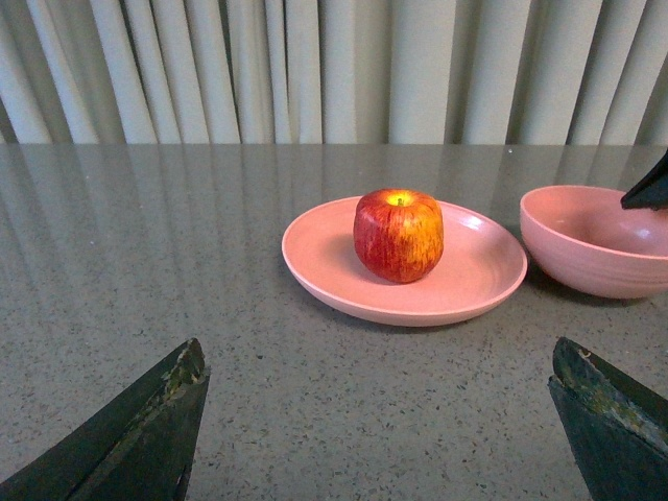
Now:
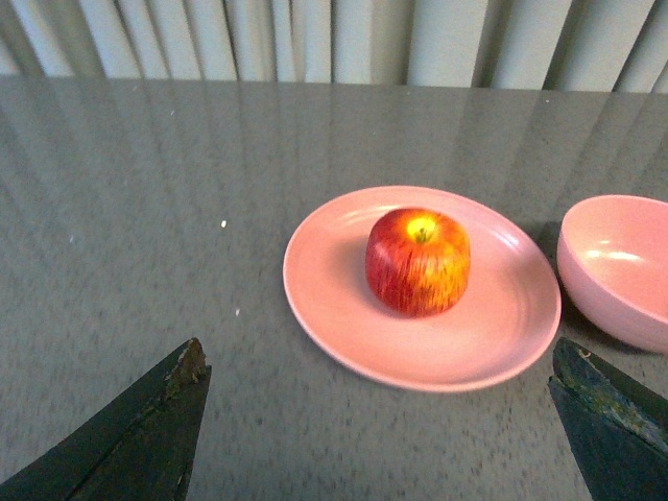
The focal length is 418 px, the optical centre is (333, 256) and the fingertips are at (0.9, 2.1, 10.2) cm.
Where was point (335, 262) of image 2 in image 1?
[329, 251]
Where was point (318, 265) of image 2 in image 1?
[313, 251]
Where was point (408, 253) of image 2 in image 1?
[387, 211]
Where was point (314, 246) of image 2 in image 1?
[309, 238]
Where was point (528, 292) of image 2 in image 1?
[500, 263]
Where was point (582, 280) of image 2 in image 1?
[543, 235]
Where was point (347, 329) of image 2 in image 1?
[340, 286]
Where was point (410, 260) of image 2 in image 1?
[390, 216]
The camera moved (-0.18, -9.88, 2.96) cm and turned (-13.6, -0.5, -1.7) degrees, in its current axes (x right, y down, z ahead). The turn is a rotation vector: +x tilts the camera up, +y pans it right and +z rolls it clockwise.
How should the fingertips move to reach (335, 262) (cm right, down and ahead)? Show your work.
Same point in image 1: (329, 251)
Lens distortion: small
Corrected for the turn = (329, 251) rotated by (13.6, 0.5, 1.7) degrees = (334, 150)
Parallax in y = 150 - 262 = -112 px
Pixels from centre = 150 - 256 = -106 px
Depth = (focal length * move down - pixels from centre * move ahead) / parallax = (418 * (-9.88) - (-106) * 2.96) / (-112) = (-4129.84 - (-313.76)) / (-112) = -3816.08 / (-112) = 34.1 cm
Right of the camera = (x - centre x) * depth / focal length = (335 - 333) * 34.1 / 418 = 0.2 cm
Down from the camera = (y - centre y) * depth / focal length = (262 - 256) * 34.1 / 418 = 0.5 cm
From the fingertips = (right, down, depth) - fingertips = (0.2, 0.5, 34.1) - (0.9, 2.1, 10.2) = (-0.7, -1.6, 23.9) cm
Between the fingers? no
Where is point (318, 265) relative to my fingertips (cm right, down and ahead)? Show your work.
Same point in image 1: (313, 251)
Lens distortion: small
Corrected for the turn = (313, 251) rotated by (13.6, 0.5, 1.7) degrees = (318, 149)
Parallax in y = 149 - 265 = -116 px
Pixels from centre = 149 - 256 = -107 px
Depth = (focal length * move down - pixels from centre * move ahead) / parallax = (418 * (-9.88) - (-107) * 2.96) / (-116) = (-4129.84 - (-316.72)) / (-116) = -3813.12 / (-116) = 32.9 cm
Right of the camera = (x - centre x) * depth / focal length = (318 - 333) * 32.9 / 418 = -1.2 cm
Down from the camera = (y - centre y) * depth / focal length = (265 - 256) * 32.9 / 418 = 0.7 cm
From the fingertips = (right, down, depth) - fingertips = (-1.2, 0.7, 32.9) - (0.9, 2.1, 10.2) = (-2.1, -1.4, 22.7) cm
Between the fingers? no
